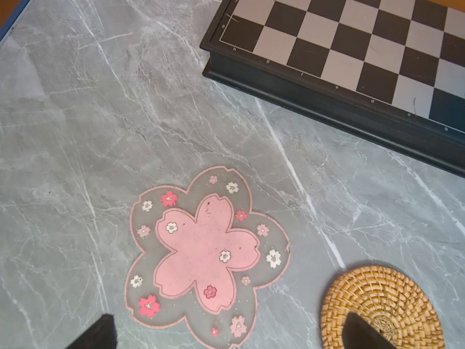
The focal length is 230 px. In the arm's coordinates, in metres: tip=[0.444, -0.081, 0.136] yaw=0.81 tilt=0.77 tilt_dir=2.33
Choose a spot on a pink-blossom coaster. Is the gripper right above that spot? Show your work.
Pink-blossom coaster: at (213, 247)
Where the gripper would land: (220, 298)
Error right in the image ≈ -0.007 m
Error up in the image ≈ 0.040 m
Image right, in the arm's axes = (cos(yaw), sin(yaw)) = (cos(0.81), sin(0.81)) = (0.689, 0.724)
Image up, in the arm's axes = (-sin(yaw), cos(yaw)) = (-0.724, 0.689)
Move = error right · image right + error up · image up = -0.007 · (0.689, 0.724) + 0.040 · (-0.724, 0.689) = (-0.034, 0.022) m
Goal = tip + move = (0.444, -0.081) + (-0.034, 0.022) = (0.410, -0.059) m
Length of the move = √((-0.034)² + 0.022²) = 0.040 m
Lined up (within 0.02 m)? 0.040 ≥ 0.02, so no
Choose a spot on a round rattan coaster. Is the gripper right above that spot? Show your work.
Round rattan coaster: at (373, 291)
Where the gripper would land: (220, 298)
Error right in the image ≈ 0.137 m
Error up in the image ≈ 0.004 m
Image right, in the arm's axes = (cos(yaw), sin(yaw)) = (cos(0.81), sin(0.81)) = (0.689, 0.724)
Image up, in the arm's axes = (-sin(yaw), cos(yaw)) = (-0.724, 0.689)
Move = error right · image right + error up · image up = 0.137 · (0.689, 0.724) + 0.004 · (-0.724, 0.689) = (0.091, 0.102) m
Goal = tip + move = (0.444, -0.081) + (0.091, 0.102) = (0.535, 0.021) m
Length of the move = √(0.091² + 0.102²) = 0.137 m
Lined up (within 0.02 m)? 0.137 ≥ 0.02, so no
